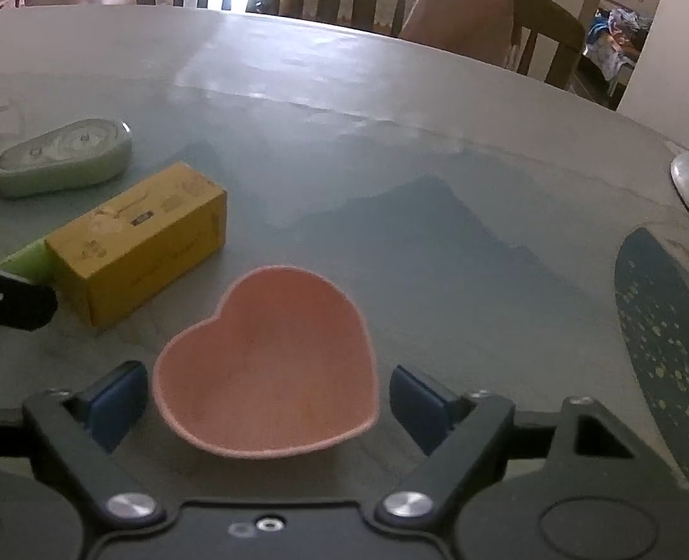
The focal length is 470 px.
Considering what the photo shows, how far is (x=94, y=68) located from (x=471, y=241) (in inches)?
11.88

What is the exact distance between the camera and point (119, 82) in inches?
11.43

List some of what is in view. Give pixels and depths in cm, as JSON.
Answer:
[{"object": "heart dish", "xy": [268, 365], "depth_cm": 14.1}, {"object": "yellow box", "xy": [143, 239], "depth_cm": 15.9}]

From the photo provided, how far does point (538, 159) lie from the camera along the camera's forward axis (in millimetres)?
317

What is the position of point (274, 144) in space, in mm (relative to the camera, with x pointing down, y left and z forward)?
(-79, 40, 266)

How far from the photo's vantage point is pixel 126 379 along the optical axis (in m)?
0.11

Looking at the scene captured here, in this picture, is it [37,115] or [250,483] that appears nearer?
[250,483]

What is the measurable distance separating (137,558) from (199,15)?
1.547ft

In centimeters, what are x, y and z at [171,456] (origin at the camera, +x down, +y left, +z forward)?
(5.9, 5.5, 14.0)

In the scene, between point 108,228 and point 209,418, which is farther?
point 108,228

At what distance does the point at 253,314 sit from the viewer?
14.7cm

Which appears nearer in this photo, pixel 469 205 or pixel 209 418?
pixel 209 418

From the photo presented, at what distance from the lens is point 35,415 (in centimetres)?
7.0

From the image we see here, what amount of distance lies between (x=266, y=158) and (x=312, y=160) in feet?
0.09

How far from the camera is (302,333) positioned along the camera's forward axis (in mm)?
145

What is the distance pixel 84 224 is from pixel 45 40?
1.044 feet

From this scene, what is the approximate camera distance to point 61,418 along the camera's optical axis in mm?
72

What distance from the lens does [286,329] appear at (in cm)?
14.6
